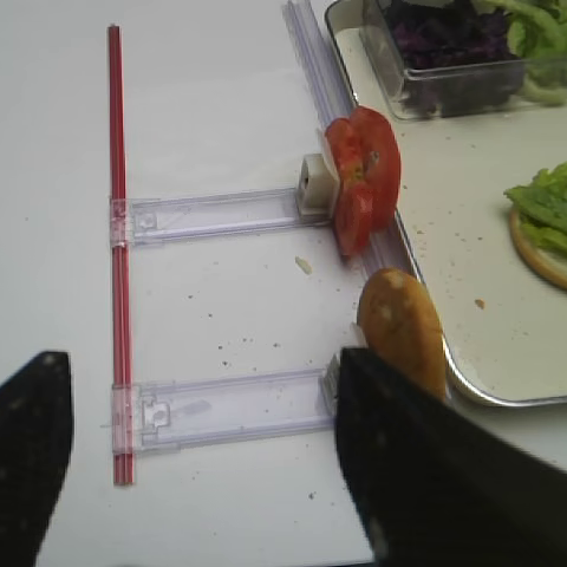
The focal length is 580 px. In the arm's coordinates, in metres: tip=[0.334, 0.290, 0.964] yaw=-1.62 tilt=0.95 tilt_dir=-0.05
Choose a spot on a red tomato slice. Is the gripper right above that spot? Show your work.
Red tomato slice: at (382, 162)
Going straight down, the gripper lands at: (202, 535)
Offset right in the picture ≈ 0.110 m
Offset up in the picture ≈ 0.193 m
Picture right, in the arm's axes = (cos(yaw), sin(yaw)) = (cos(-1.62), sin(-1.62)) = (-0.049, -0.999)
Picture up, in the arm's axes = (-sin(yaw), cos(yaw)) = (0.999, -0.049)
Move = offset right × picture right + offset up × picture up = 0.110 × (-0.049, -0.999) + 0.193 × (0.999, -0.049) = (0.187, -0.119) m
New position = tip + move = (0.334, 0.290) + (0.187, -0.119) = (0.521, 0.171) m
Distance to move = √(0.187² + (-0.119)²) = 0.222 m
Lined up (within 0.02 m)? 0.222 ≥ 0.02, so no
